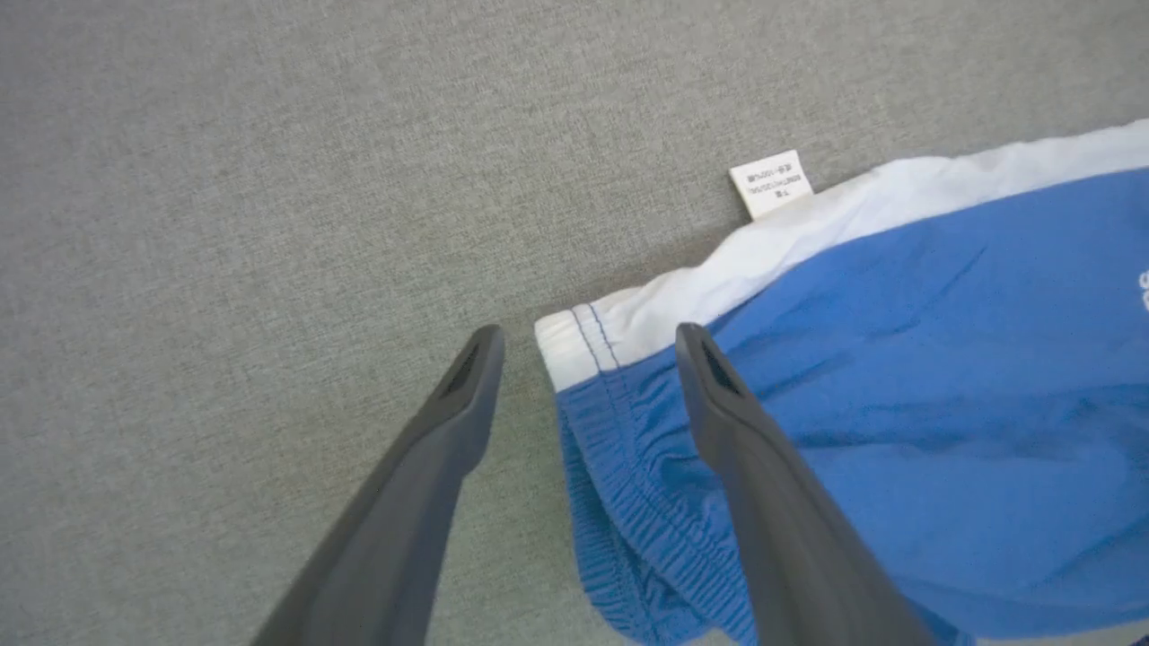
- What does the small rectangular white tag measure across? No need to be exact. Not visible? Then just say "unknown".
- roughly 1 inch
